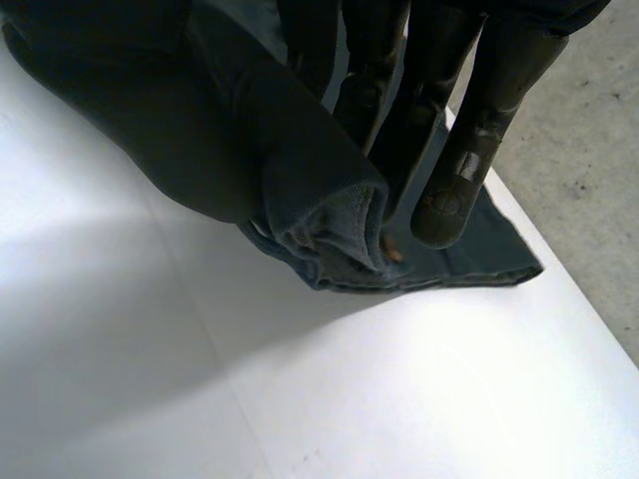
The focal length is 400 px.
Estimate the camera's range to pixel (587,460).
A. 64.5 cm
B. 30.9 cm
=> B.
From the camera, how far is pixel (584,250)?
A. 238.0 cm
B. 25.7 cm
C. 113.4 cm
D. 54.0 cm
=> D.
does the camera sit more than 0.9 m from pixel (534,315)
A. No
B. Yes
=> A.
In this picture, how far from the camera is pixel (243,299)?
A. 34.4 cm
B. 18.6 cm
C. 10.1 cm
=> B.
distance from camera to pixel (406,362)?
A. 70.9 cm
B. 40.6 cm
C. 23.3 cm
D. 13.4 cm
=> C.
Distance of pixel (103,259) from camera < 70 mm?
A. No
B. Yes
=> A.
